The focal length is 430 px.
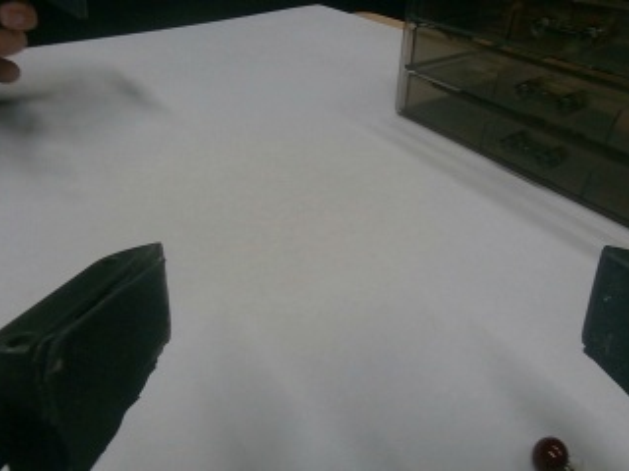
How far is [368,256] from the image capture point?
0.682ft

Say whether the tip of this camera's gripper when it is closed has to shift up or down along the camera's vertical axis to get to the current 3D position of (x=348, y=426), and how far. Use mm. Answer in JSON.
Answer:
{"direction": "down", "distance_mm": 58}

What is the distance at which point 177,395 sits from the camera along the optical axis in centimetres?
15.5

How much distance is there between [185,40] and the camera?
52.7 centimetres

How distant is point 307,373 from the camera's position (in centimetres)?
15.9

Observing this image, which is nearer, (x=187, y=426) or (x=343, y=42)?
(x=187, y=426)

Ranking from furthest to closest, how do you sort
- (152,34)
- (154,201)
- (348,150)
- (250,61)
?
1. (152,34)
2. (250,61)
3. (348,150)
4. (154,201)

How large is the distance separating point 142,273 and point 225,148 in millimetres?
234

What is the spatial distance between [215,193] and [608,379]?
8.31 inches

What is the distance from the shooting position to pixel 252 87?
15.47 inches

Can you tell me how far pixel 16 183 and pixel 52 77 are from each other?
21.0cm

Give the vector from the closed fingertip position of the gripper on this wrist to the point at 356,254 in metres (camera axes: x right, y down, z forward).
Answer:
(0.008, 0.003, 0.098)

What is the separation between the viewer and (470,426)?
0.461 ft

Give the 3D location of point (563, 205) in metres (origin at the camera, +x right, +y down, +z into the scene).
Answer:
(0.141, -0.017, 0.236)

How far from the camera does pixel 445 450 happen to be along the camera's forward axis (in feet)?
0.442

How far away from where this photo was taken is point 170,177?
0.891 ft

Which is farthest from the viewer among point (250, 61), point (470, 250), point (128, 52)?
point (128, 52)

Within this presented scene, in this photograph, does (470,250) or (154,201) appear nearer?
(470,250)

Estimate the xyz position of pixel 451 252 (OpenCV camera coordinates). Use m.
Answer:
(0.068, 0.008, 0.208)

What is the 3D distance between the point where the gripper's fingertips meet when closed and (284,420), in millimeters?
70

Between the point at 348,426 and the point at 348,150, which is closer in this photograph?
the point at 348,426

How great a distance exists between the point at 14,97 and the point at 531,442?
0.459m

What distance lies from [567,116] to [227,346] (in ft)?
0.692

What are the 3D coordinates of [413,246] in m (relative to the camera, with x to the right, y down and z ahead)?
(0.050, 0.005, 0.213)

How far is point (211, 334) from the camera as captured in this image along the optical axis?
175mm

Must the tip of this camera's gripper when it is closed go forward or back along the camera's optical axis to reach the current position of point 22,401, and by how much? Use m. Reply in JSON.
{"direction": "back", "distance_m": 0.057}

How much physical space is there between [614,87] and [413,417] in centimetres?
18.5
